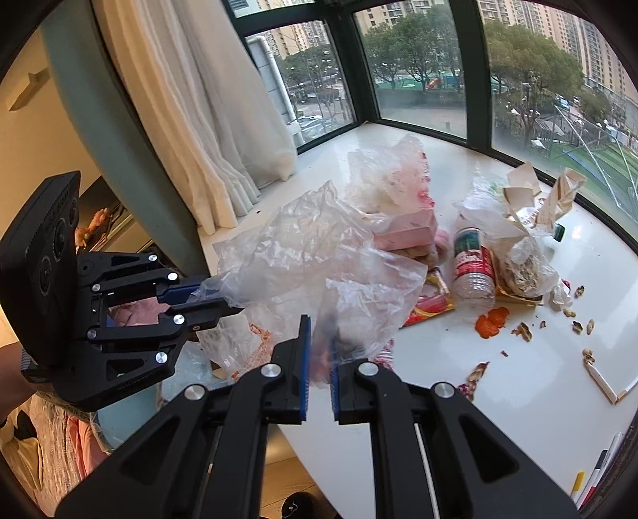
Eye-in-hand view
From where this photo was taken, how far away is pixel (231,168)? 57.2 centimetres
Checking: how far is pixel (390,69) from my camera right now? 61.9 centimetres
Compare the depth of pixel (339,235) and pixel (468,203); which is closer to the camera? pixel (339,235)
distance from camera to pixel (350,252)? 11.0 centimetres
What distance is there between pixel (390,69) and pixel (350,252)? 87.7 centimetres
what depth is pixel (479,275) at 27.1 centimetres
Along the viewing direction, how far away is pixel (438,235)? 37.2 centimetres
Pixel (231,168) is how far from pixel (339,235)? 56.3 centimetres
